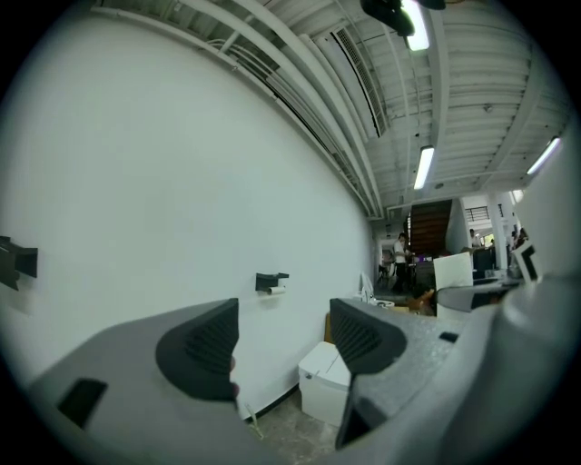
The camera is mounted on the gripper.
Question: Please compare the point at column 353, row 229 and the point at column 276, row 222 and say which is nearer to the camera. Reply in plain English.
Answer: Pretty sure it's the point at column 276, row 222.

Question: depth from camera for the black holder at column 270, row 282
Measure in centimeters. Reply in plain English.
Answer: The camera is 74.4 centimeters from the black holder at column 270, row 282.

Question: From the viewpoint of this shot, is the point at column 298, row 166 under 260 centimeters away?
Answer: Yes.

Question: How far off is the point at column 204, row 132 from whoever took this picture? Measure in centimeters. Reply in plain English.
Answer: Roughly 53.3 centimeters from the viewpoint.

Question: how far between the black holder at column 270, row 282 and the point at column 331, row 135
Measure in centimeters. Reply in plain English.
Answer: Looks like 165.8 centimeters.

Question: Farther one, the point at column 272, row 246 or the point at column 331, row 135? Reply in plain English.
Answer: The point at column 331, row 135 is further away.

